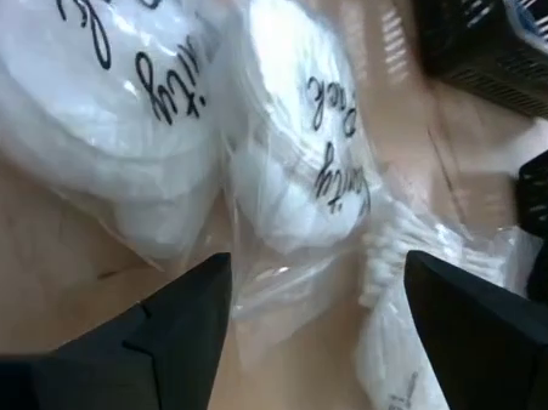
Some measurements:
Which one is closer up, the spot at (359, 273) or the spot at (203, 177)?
spot at (203, 177)
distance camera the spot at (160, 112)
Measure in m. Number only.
0.10
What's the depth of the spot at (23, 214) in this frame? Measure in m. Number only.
0.10
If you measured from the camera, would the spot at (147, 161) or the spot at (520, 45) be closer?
spot at (147, 161)
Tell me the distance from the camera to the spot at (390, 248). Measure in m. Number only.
0.14
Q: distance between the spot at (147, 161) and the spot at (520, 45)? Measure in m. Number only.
0.16
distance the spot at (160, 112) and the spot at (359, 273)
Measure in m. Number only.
0.10
